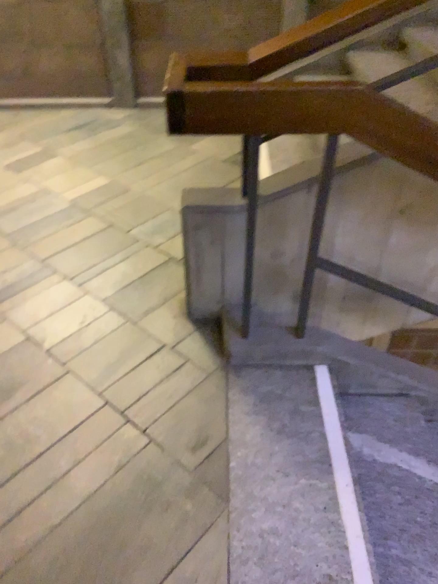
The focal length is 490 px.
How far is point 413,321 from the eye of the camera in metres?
1.90

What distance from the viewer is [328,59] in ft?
10.6

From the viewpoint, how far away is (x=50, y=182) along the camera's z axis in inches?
111

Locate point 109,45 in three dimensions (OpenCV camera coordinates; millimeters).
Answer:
(-753, -1667, 3387)

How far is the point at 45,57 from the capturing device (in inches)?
137

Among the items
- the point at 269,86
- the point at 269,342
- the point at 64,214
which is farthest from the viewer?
the point at 64,214

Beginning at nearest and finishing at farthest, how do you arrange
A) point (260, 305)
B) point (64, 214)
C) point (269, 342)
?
1. point (269, 342)
2. point (260, 305)
3. point (64, 214)

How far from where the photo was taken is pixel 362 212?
1.59m

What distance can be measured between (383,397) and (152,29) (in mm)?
2867

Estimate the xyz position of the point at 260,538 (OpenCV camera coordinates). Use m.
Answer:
(0.11, 0.65, 1.26)

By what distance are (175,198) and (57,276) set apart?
0.81m

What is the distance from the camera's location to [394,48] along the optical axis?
308cm

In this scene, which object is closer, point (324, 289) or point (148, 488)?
point (148, 488)

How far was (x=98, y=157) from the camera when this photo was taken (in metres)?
3.07

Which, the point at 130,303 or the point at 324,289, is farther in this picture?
the point at 130,303

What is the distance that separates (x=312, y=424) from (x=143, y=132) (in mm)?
2503

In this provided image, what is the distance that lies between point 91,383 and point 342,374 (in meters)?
0.88

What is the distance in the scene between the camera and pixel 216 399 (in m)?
1.61

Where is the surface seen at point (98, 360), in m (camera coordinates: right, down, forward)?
(-0.43, 0.27, 1.74)

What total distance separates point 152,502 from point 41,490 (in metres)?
0.32

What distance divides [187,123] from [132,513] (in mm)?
1023

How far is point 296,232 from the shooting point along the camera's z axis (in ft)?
5.36

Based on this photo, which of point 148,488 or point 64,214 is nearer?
point 148,488
